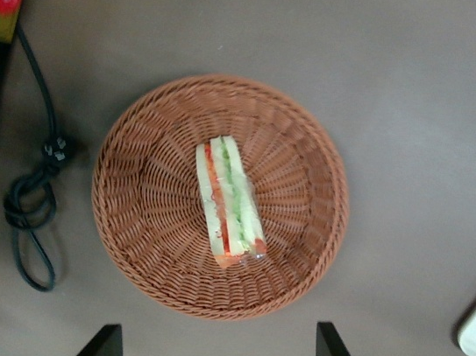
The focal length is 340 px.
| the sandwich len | 0.14 metres |
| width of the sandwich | 0.06 metres |
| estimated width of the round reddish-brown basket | 0.30 metres |
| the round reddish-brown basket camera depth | 0.42 metres |
